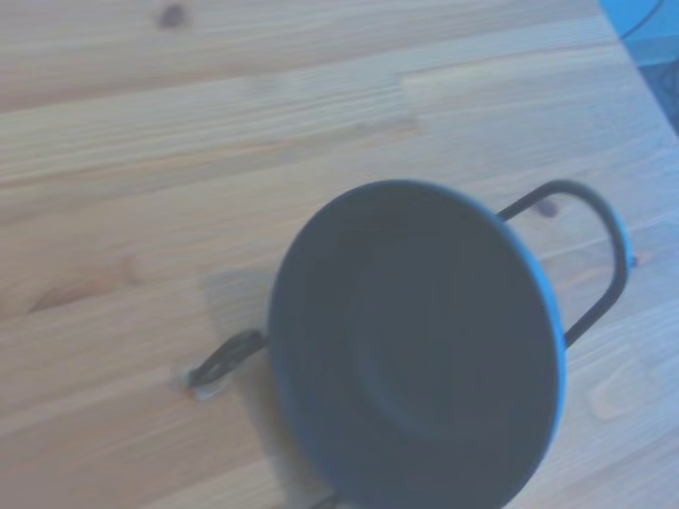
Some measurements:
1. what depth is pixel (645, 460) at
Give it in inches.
13.1 in
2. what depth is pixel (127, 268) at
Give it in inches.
12.1 in
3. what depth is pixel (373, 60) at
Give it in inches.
15.8 in
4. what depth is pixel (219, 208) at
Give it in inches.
13.1 in
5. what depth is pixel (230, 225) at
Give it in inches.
13.0 in
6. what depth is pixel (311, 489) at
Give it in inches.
11.3 in
